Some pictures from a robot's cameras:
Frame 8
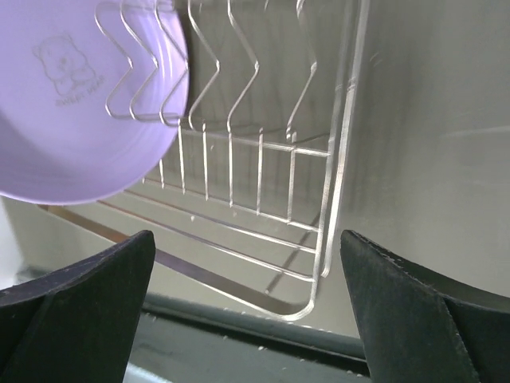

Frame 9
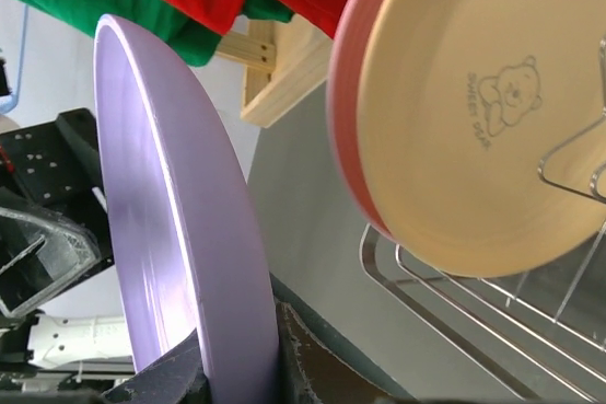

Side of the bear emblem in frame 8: left.
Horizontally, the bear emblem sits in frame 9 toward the right.
